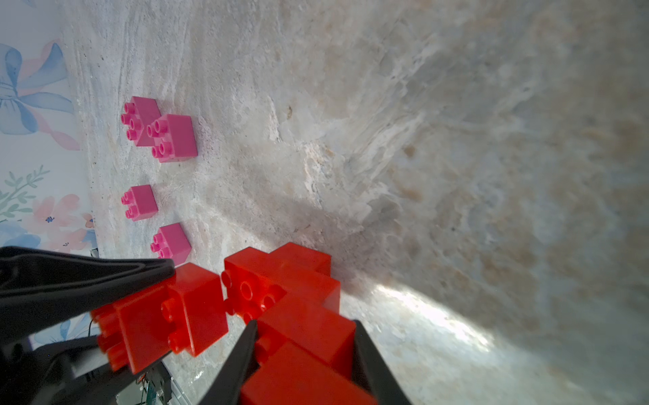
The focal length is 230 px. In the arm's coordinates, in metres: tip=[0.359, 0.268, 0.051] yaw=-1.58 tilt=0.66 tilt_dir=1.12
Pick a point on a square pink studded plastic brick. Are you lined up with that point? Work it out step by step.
Square pink studded plastic brick: pixel (172, 246)
Where the gripper would land if lowered vertically: (352, 289)
Offset right in the picture ≈ -0.184 m
Offset up in the picture ≈ -0.016 m, after correcting for the viewing angle (in raw pixels, the point is above the landing spot)
Picture right, in the arm's axes = (cos(yaw), sin(yaw)) = (cos(-1.58), sin(-1.58)) = (-0.009, -1.000)
Picture up, in the arm's axes = (-sin(yaw), cos(yaw)) = (1.000, -0.009)
Move = offset right · picture right + offset up · picture up = -0.184 · (-0.009, -1.000) + (-0.016) · (1.000, -0.009) = (-0.014, 0.184) m
Goal = tip + move = (0.359, 0.268) + (-0.014, 0.184) = (0.345, 0.452) m
Length of the move = √((-0.014)² + 0.184²) = 0.185 m
Lined up (within 0.02 m)? 0.185 ≥ 0.02, so no
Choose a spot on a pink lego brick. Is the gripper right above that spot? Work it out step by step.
Pink lego brick: pixel (138, 198)
Where the gripper would land if lowered vertically: (352, 289)
Offset right in the picture ≈ -0.255 m
Offset up in the picture ≈ 0.022 m
Picture right, in the arm's axes = (cos(yaw), sin(yaw)) = (cos(-1.58), sin(-1.58)) = (-0.009, -1.000)
Picture up, in the arm's axes = (-sin(yaw), cos(yaw)) = (1.000, -0.009)
Move = offset right · picture right + offset up · picture up = -0.255 · (-0.009, -1.000) + 0.022 · (1.000, -0.009) = (0.024, 0.255) m
Goal = tip + move = (0.359, 0.268) + (0.024, 0.255) = (0.383, 0.523) m
Length of the move = √(0.024² + 0.255²) = 0.256 m
Lined up (within 0.02 m)? 0.256 ≥ 0.02, so no
